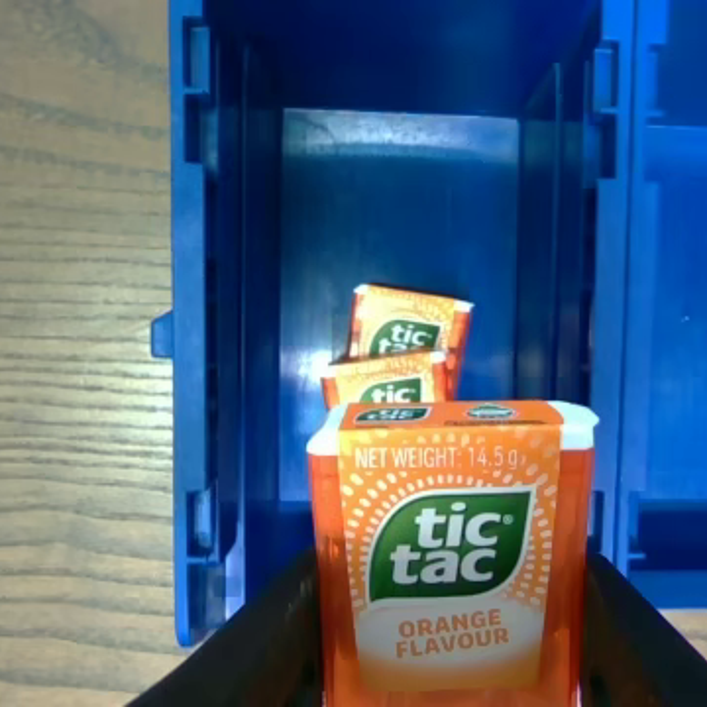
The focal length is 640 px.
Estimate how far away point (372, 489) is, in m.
0.08
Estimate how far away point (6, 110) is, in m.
0.21
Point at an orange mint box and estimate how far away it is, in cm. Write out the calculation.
Position in the image: (450, 482)
Edges: (319, 553), (584, 553)
Apparent span = 584 - 319 = 265 px
Actual span ≈ 3.5 cm
Depth = focal length * actual span / apparent span = 640 * 3.5 / 265 = 8.5 cm
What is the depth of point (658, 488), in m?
0.23
